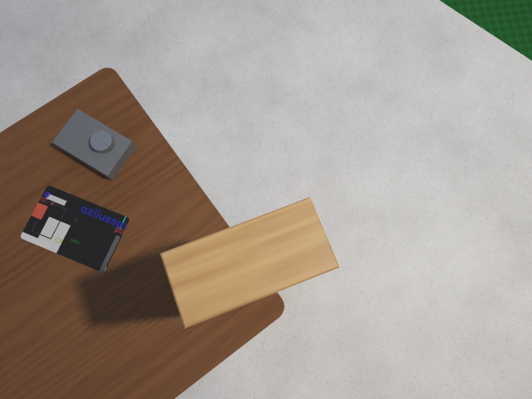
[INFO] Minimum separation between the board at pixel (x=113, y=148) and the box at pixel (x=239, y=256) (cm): 13.2
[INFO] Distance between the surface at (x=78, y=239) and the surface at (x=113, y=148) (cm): 8.8
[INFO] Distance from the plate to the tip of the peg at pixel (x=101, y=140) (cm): 0.8
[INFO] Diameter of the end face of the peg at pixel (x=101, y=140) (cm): 2.0
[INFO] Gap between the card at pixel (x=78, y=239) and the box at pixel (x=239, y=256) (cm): 9.2
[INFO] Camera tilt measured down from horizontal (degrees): 77
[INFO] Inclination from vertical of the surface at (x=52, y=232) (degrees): 90
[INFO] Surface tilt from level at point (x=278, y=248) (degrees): 0
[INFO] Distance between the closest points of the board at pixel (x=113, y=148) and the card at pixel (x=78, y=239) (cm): 2.7
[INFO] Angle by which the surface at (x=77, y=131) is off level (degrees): 0
